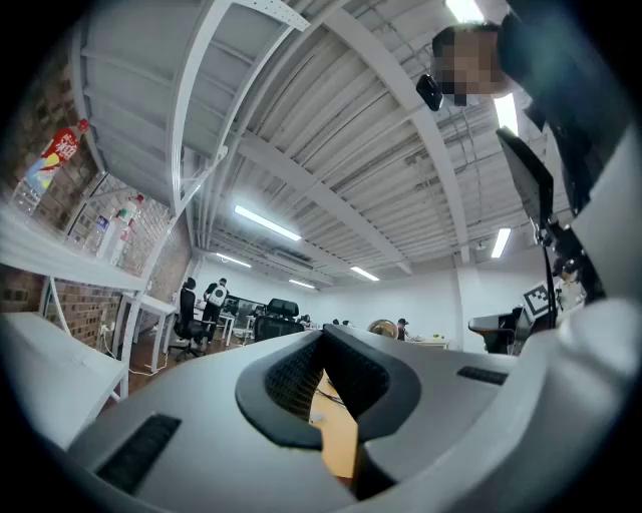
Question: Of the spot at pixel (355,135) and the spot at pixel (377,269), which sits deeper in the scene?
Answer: spot at pixel (377,269)

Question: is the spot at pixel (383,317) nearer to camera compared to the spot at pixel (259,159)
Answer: nope

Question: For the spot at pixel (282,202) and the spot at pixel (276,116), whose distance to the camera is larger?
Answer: spot at pixel (282,202)

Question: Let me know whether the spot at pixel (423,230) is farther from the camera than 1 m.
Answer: yep

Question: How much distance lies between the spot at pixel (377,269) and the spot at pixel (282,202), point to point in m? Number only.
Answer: 3.69

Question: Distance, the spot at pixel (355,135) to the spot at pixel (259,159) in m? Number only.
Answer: 1.15

